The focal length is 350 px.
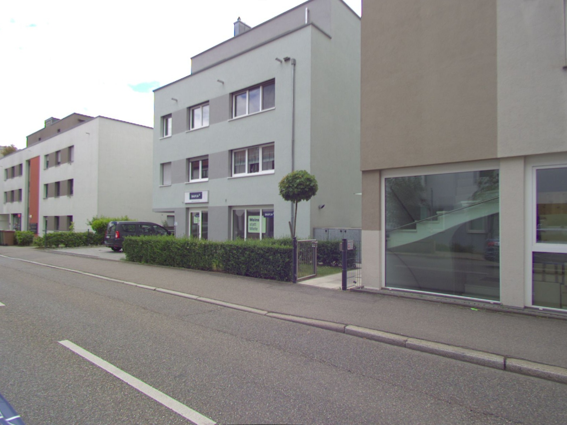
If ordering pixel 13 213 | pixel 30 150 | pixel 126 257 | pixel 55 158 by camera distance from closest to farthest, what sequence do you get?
pixel 126 257, pixel 55 158, pixel 30 150, pixel 13 213

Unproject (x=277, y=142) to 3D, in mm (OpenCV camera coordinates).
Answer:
(-279, -2894, 15128)

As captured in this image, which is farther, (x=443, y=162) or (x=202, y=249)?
(x=202, y=249)

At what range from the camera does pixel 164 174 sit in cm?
2068

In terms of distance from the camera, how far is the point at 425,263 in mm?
8522

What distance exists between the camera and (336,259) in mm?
11654

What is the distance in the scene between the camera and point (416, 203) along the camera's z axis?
31.0ft

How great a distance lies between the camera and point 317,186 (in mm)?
10526

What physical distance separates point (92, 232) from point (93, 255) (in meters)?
10.2

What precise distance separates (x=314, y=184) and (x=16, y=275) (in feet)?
31.4

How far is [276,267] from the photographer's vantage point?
8.90 metres

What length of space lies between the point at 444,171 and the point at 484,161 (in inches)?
26.5

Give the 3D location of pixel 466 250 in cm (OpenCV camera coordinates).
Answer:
(974, 199, 1947)

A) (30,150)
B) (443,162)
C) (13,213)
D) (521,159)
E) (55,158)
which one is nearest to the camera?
(521,159)

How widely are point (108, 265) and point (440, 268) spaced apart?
11.0 m

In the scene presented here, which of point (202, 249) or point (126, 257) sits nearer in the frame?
point (202, 249)

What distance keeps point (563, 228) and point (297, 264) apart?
4985 millimetres

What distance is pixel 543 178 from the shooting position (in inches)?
240

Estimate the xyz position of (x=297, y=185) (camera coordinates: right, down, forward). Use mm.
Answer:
(398, -773, 10254)

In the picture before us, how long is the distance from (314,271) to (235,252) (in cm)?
267

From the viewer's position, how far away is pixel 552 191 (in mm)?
6194

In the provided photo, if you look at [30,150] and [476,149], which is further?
[30,150]

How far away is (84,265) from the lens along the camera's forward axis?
13191 millimetres
